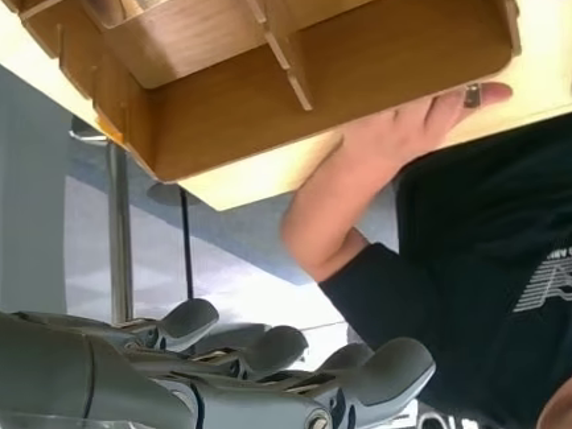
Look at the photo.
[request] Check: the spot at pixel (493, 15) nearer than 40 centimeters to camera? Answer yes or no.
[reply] Yes.
